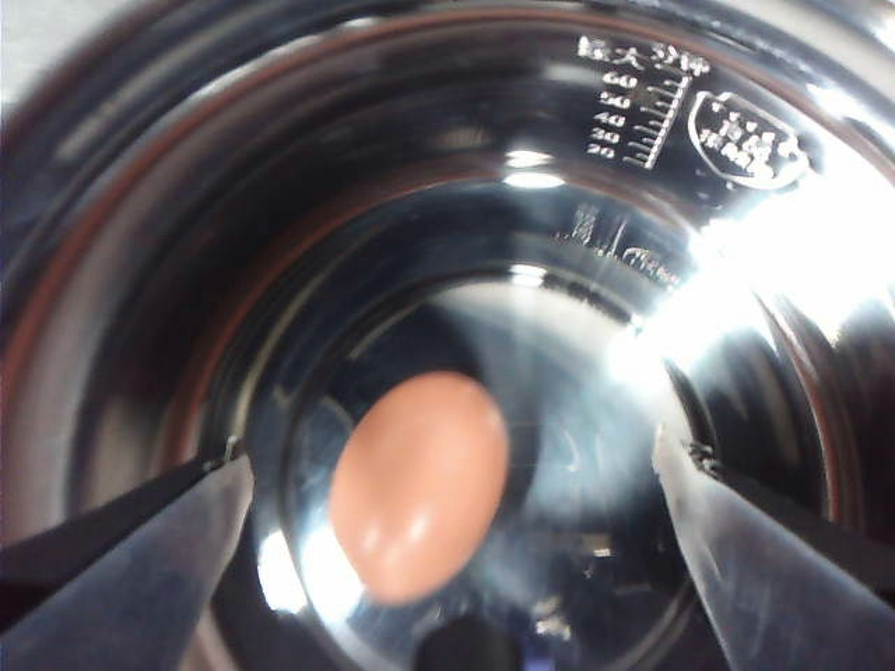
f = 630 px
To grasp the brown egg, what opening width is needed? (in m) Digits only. 0.040
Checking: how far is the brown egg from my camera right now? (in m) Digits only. 0.147
